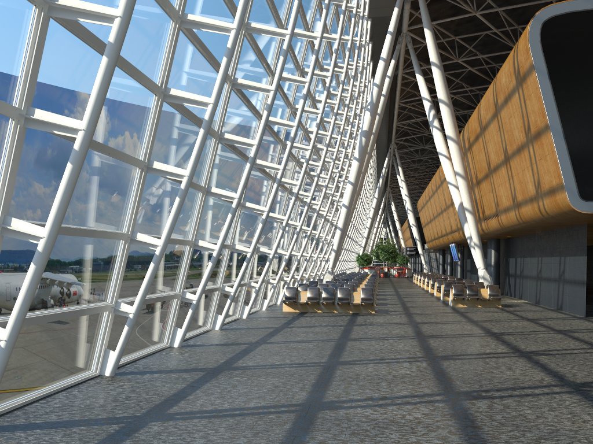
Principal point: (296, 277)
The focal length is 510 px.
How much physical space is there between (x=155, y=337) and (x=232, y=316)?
542 centimetres

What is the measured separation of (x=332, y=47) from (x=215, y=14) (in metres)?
11.8

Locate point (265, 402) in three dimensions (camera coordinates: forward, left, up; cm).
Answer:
(646, 39, -159)

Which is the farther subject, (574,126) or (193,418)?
(574,126)

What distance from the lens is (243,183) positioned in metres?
10.2

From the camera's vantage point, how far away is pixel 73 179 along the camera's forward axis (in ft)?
16.4

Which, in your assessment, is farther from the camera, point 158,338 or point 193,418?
point 158,338

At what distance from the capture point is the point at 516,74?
14.6 m

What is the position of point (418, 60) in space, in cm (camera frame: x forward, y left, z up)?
(3838, -921, 1634)

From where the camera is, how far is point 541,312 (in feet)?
59.3

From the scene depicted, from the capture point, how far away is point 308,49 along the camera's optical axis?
16.0 m

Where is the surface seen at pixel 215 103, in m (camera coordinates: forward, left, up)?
(7.51, 1.20, 2.57)

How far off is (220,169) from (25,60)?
620 centimetres

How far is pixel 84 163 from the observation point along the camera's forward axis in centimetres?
638

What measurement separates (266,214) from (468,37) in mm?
29974

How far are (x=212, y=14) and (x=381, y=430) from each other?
7387 mm

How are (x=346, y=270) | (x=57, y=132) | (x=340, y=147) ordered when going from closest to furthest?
(x=57, y=132), (x=340, y=147), (x=346, y=270)

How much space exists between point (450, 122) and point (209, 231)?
1575cm

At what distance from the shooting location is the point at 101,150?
21.4 feet

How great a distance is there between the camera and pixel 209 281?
489 inches

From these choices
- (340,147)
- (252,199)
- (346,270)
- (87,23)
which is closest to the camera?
(87,23)

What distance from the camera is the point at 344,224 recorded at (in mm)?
25036

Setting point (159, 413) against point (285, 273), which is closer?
point (159, 413)
